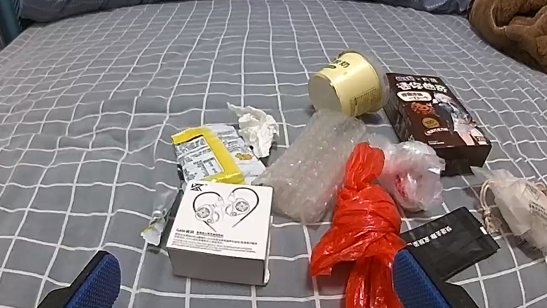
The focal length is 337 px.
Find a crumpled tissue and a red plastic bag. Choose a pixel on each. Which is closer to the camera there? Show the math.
Crumpled tissue: pixel (256, 126), depth ≈ 36.2 cm
Red plastic bag: pixel (360, 241), depth ≈ 22.6 cm
Depths: 22.6 < 36.2
Closer to the camera: red plastic bag
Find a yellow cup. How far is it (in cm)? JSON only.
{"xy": [349, 91], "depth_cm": 36.1}
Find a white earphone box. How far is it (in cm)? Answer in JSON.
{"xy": [223, 233], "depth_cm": 23.5}
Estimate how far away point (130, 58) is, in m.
0.588
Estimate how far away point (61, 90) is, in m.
0.497
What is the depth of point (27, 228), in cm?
27.4
